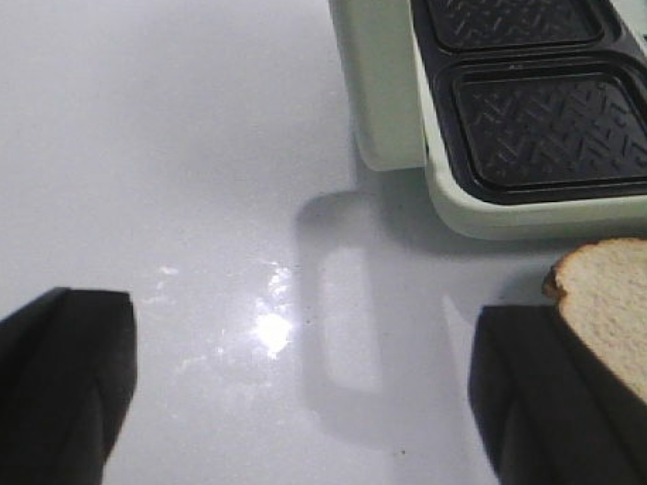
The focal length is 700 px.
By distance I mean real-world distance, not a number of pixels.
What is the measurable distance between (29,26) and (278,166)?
0.924 ft

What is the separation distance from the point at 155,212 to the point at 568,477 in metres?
0.401

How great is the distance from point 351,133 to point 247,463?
0.778 ft

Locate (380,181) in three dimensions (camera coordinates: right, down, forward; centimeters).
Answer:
(3.8, -4.0, 46.2)

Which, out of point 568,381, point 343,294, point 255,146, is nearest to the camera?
point 568,381

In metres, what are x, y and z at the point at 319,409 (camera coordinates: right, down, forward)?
(-0.002, 0.086, 0.370)

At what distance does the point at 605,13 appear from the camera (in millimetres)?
466

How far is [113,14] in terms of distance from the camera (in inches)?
23.35

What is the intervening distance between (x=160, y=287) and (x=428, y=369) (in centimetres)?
16.2

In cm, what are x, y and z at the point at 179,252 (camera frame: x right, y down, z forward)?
(-8.9, 0.6, 43.3)

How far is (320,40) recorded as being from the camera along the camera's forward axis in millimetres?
559

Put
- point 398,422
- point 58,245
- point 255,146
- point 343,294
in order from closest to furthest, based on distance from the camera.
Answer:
point 398,422, point 343,294, point 58,245, point 255,146

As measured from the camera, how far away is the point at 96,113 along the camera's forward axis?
0.513 m

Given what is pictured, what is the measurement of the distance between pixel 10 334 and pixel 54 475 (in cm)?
2.5

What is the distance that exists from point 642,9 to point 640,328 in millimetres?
236

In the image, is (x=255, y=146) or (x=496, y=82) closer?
(x=496, y=82)

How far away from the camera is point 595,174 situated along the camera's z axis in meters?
0.385

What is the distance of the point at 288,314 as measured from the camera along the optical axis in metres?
0.404

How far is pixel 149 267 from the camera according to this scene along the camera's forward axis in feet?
1.399

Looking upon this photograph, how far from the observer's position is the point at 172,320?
404 mm

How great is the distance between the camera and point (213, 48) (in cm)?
55.8

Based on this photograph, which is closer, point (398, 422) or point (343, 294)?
point (398, 422)

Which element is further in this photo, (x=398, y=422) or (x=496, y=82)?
(x=496, y=82)
